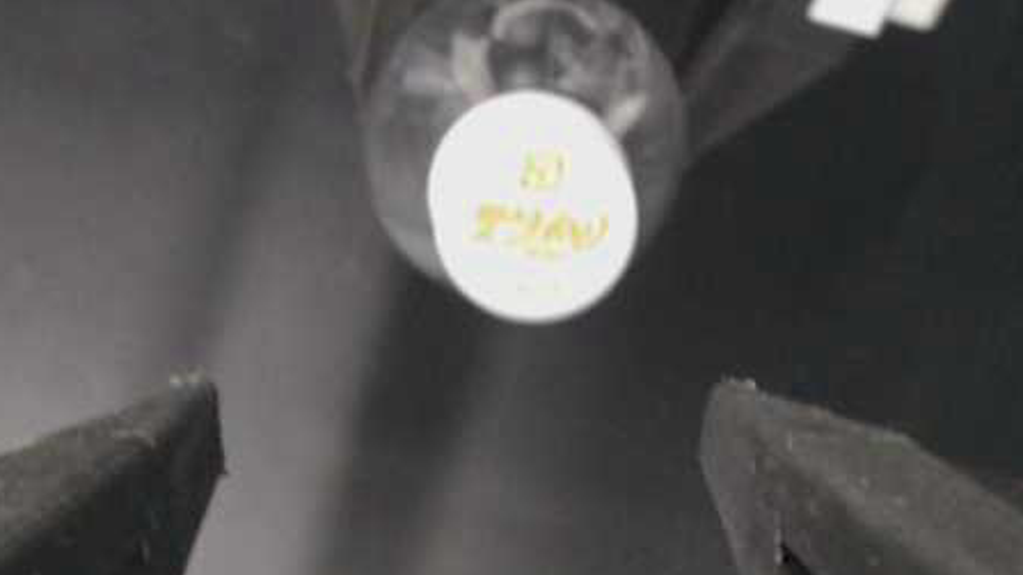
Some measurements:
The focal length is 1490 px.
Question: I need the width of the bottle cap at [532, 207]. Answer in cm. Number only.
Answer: 3.1

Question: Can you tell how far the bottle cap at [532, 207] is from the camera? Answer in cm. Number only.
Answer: 22.3

